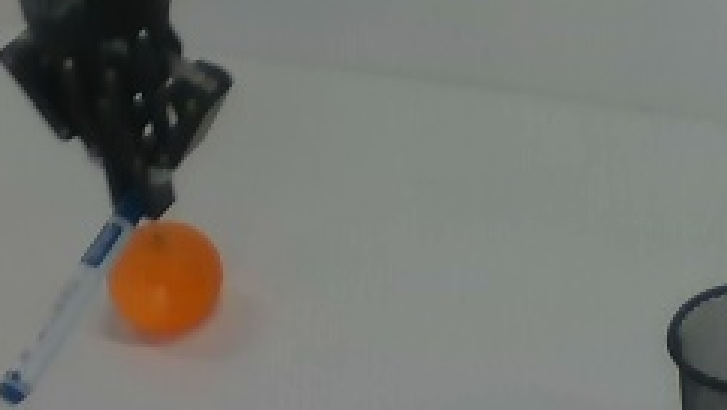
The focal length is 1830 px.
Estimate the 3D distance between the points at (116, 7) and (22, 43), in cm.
10.0
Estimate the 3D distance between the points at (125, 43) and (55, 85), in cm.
7.5
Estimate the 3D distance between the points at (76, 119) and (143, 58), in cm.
8.0
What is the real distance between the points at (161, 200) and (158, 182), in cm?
1.2
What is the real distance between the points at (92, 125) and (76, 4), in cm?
10.1
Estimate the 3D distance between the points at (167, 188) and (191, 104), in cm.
8.2
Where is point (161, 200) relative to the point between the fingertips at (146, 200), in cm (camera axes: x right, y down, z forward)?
1.1, 0.0, -1.9
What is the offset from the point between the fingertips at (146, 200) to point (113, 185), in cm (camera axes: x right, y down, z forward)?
-1.6, -0.8, -1.3
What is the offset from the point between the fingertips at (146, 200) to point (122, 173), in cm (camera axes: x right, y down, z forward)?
-1.1, -1.5, -1.4
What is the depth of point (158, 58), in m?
0.900
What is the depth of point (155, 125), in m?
0.959
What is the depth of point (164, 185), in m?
0.965
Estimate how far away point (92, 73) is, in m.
0.929
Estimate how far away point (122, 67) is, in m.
0.910
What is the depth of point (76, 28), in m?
0.877
